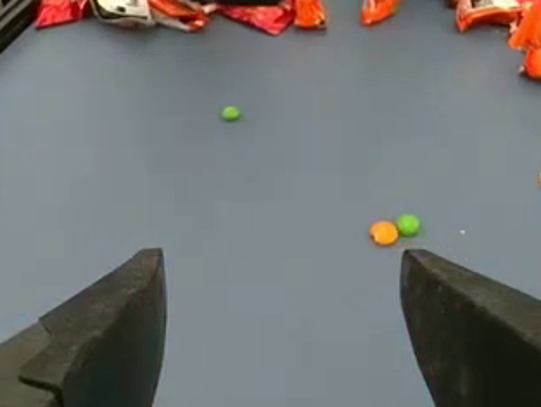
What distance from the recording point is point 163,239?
335mm

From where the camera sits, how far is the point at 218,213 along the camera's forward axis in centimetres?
35.3

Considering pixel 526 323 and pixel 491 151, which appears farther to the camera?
pixel 491 151

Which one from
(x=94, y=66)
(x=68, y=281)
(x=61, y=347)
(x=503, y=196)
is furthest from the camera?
(x=94, y=66)

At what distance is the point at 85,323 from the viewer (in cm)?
7.3

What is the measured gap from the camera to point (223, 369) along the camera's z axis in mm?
277

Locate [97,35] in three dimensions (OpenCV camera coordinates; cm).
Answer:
(-16.1, -15.6, 50.6)

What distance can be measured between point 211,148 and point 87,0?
0.238 m

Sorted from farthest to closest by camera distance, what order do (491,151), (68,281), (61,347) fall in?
(491,151) > (68,281) > (61,347)

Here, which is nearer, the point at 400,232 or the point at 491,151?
the point at 400,232

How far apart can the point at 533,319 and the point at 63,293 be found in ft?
0.899

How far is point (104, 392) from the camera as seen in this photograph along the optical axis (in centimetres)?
7.1

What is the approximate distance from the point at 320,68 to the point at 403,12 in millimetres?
140

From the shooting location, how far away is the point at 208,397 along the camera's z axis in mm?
266

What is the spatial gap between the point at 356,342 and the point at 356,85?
0.792 ft

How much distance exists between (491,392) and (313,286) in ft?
0.785

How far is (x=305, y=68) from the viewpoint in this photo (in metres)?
0.479

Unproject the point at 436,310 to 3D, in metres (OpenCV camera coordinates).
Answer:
(0.027, 0.017, 0.093)

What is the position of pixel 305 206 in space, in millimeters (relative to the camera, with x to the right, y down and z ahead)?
(21, 2, 362)

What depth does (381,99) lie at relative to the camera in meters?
0.452

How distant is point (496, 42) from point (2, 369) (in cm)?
54.7

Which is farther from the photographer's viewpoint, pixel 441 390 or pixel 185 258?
pixel 185 258

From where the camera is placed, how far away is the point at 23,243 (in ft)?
1.075
